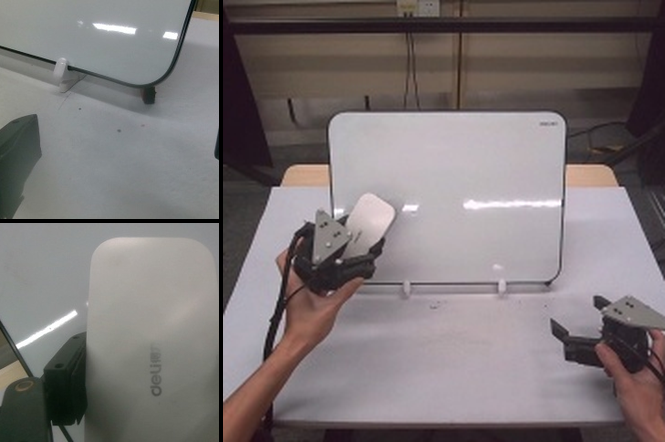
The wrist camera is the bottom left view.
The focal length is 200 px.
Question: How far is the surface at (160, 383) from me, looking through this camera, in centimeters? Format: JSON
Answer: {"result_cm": 8.4}

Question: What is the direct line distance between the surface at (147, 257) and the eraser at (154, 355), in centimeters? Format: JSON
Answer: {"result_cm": 4.7}

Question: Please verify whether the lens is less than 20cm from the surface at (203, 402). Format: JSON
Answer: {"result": true}

